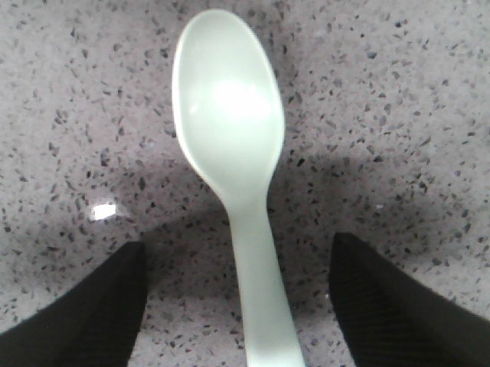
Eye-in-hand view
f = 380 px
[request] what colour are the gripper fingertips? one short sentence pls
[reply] The gripper fingertips are black.
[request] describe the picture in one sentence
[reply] A spoon lies on a speckled surface, with two gripper fingertips reaching in at the bottom on either side of its handle.
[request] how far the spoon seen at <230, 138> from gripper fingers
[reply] 4.0cm
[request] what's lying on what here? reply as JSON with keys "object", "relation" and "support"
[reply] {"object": "spoon", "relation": "on", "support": "speckled surface"}
